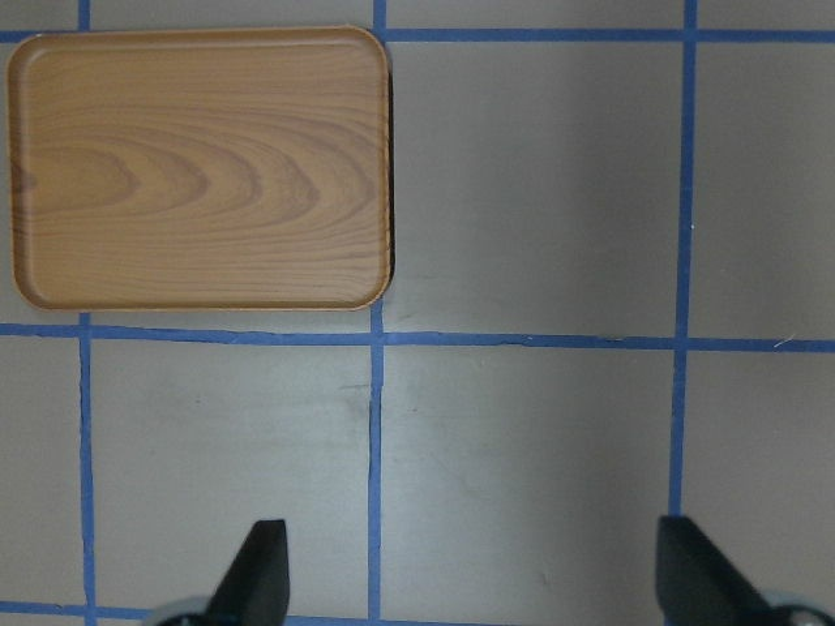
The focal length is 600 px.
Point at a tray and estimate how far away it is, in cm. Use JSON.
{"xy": [198, 168], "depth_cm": 48.7}
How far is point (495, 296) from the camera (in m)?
0.48
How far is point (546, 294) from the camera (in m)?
0.48
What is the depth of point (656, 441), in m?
0.48
